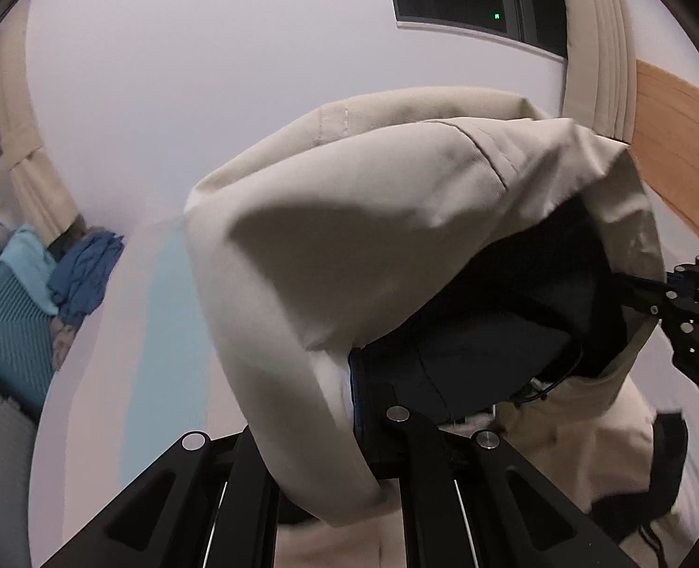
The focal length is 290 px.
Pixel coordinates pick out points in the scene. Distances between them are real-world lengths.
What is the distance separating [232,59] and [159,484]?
736mm

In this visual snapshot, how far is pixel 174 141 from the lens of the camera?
1.785 ft

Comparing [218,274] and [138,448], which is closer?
[218,274]

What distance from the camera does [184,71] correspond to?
1.456ft

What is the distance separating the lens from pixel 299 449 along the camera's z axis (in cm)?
6.0

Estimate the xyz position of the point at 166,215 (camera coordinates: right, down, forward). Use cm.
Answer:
(-48.8, -18.8, 64.6)

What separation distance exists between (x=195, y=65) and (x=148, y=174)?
0.978ft

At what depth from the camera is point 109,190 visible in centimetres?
54.1

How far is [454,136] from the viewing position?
6.4 cm

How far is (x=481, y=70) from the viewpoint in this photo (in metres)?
0.60

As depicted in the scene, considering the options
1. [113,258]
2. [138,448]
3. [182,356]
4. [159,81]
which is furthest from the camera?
[113,258]

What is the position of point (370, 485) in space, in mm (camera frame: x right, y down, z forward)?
(6, 54, 63)

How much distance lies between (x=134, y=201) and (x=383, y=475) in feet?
2.73

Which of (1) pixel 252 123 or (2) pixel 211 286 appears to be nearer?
(2) pixel 211 286

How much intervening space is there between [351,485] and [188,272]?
518 millimetres

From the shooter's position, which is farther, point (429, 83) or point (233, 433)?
point (429, 83)

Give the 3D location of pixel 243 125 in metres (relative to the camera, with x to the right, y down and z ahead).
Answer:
(-0.249, -0.378, 0.581)

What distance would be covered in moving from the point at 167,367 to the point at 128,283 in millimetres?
278

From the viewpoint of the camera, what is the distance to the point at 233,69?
1.592 ft

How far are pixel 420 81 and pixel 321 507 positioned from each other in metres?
0.83

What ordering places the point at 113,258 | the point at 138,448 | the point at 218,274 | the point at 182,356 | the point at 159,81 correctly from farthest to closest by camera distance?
the point at 113,258
the point at 159,81
the point at 182,356
the point at 138,448
the point at 218,274

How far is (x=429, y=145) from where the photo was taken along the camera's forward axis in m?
0.06

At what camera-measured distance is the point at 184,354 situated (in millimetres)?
357
